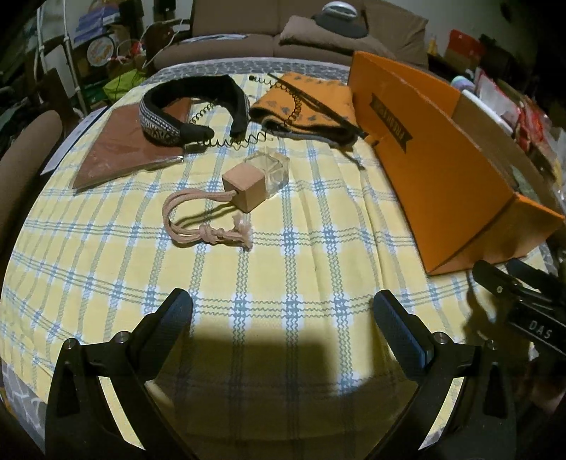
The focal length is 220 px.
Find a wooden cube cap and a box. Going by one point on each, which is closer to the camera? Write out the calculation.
Wooden cube cap: pixel (244, 178), depth ≈ 14.6 cm
Box: pixel (452, 166), depth ≈ 10.4 cm
Comparison: 10.4 < 14.6
Closer: box
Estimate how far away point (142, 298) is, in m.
0.115
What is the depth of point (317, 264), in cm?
13.9
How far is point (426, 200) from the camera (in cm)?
13.7
